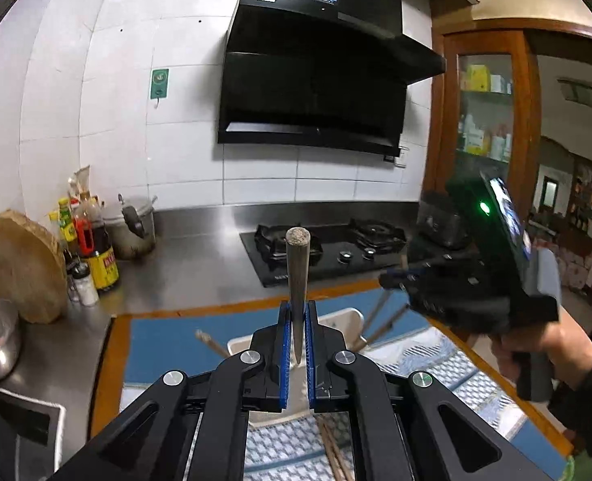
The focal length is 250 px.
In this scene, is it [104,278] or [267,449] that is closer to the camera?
[267,449]

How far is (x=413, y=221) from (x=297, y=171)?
805 mm

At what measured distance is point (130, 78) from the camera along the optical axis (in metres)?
0.67

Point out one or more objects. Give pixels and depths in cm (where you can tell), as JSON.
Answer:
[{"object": "chopsticks", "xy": [381, 327]}, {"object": "white utensil caddy", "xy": [350, 319], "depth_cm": 36.4}]

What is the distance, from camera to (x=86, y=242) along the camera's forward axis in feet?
1.68

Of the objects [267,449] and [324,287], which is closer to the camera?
[267,449]

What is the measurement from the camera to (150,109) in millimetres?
766

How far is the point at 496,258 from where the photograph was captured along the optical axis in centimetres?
11.9

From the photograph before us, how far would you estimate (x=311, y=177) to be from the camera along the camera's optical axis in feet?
3.73

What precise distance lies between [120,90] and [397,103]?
49.61 inches

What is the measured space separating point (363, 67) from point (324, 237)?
802 millimetres

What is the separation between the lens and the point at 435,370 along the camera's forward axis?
0.39m

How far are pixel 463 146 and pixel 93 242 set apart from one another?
5.697ft

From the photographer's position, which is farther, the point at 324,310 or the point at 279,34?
the point at 279,34

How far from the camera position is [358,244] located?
3.359 feet

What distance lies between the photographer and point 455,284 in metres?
0.16

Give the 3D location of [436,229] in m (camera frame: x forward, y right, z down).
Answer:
(1.066, 0.673, -0.055)

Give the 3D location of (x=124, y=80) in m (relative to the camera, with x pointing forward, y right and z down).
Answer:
(0.664, -0.687, -0.645)
